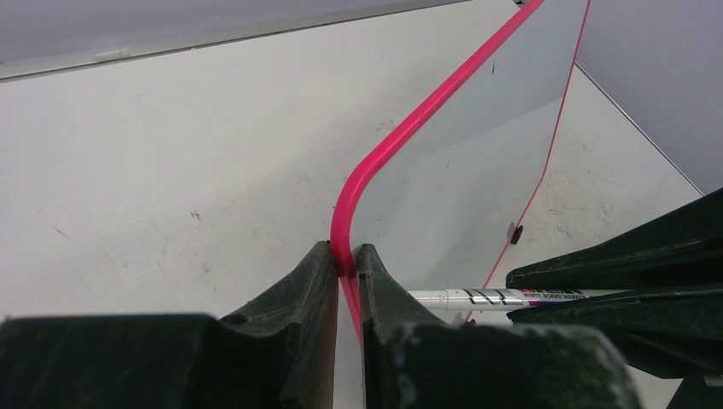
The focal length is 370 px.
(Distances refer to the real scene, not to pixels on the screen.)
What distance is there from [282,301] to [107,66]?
0.488 metres

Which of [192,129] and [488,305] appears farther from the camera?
[192,129]

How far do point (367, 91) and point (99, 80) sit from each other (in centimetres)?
33.7

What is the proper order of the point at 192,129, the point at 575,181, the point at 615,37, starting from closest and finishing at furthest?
the point at 192,129
the point at 575,181
the point at 615,37

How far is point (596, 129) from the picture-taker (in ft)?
2.228

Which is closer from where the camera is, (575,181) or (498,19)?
(575,181)

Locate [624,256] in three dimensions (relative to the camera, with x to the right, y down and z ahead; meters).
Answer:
(0.110, 0.020, 0.151)

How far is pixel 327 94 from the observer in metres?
0.519

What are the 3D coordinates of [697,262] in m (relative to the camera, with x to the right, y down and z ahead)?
(0.135, 0.021, 0.146)

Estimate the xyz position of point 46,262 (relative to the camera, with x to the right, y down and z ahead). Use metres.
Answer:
(-0.280, 0.048, 0.325)

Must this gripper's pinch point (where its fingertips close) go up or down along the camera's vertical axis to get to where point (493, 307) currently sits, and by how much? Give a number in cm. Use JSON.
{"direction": "down", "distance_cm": 2.8}

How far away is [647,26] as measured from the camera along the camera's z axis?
710mm

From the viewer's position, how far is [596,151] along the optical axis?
2.121ft

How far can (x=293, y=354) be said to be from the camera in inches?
2.52

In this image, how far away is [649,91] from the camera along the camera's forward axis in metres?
0.750

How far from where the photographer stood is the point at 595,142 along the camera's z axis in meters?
0.658

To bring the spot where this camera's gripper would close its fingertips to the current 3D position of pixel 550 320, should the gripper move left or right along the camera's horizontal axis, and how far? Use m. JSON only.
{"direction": "right", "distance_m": 0.088}

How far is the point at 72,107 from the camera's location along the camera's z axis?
1.309ft

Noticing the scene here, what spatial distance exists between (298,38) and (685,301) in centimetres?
55.2

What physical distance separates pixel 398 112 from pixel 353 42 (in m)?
0.147

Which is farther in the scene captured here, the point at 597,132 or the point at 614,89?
the point at 614,89

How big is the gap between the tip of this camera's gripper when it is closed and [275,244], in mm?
263

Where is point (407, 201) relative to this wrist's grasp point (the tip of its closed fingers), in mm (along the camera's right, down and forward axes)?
(27, -20, 17)

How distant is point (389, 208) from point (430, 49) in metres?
0.572

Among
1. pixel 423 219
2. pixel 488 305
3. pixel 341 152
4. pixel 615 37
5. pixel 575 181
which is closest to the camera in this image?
pixel 488 305

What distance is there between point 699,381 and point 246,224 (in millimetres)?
611

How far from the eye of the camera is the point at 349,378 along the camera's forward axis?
14.04 inches
